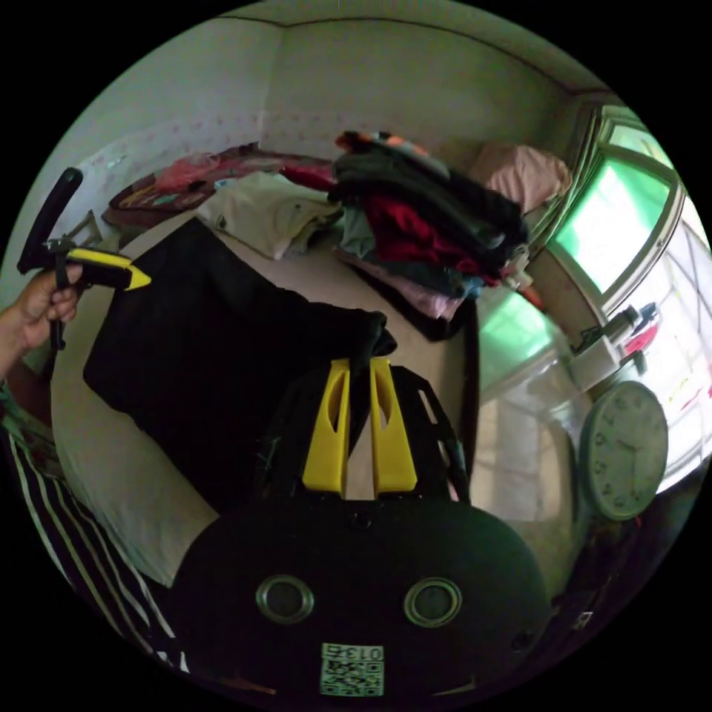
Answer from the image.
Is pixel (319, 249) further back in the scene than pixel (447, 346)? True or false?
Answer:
True.
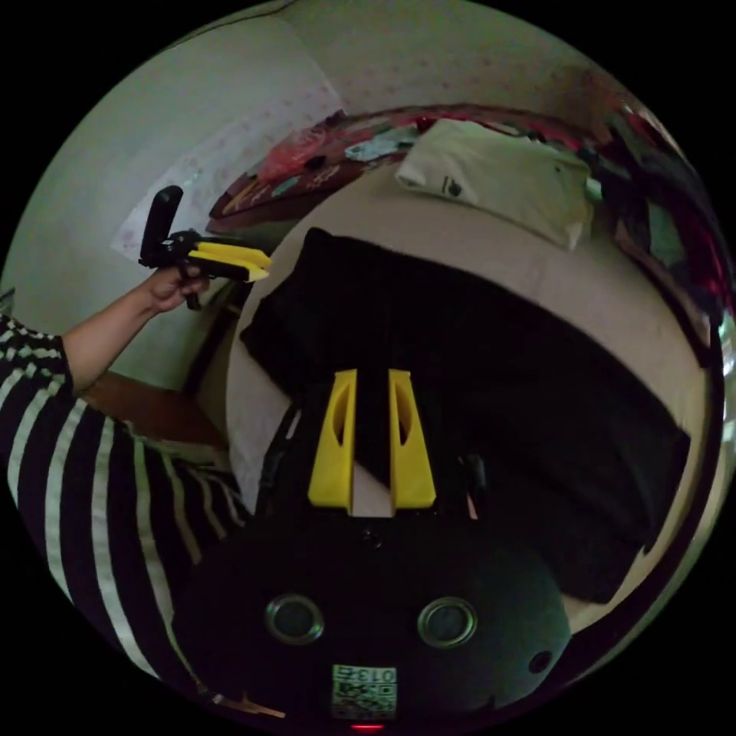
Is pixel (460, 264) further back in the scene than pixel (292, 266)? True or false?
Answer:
False.
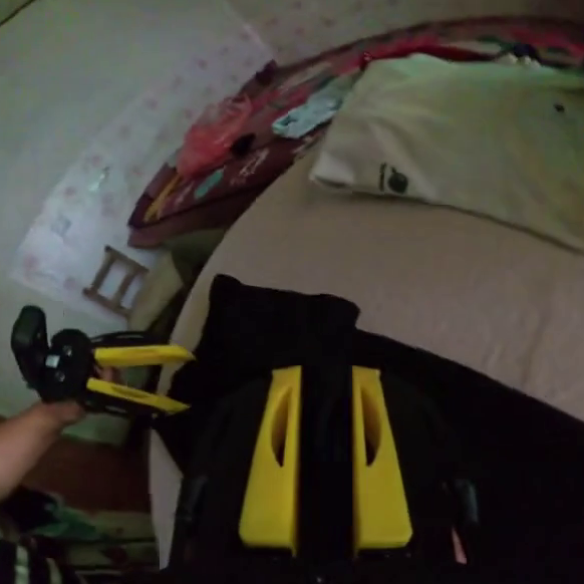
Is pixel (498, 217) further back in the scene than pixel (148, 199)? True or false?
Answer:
False.
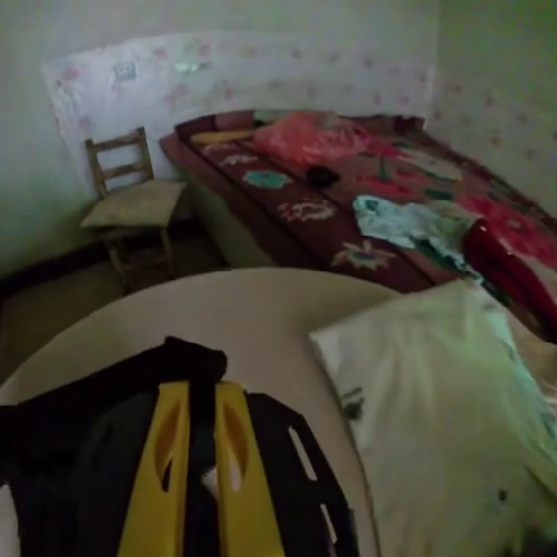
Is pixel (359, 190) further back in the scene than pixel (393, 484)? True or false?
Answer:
True.
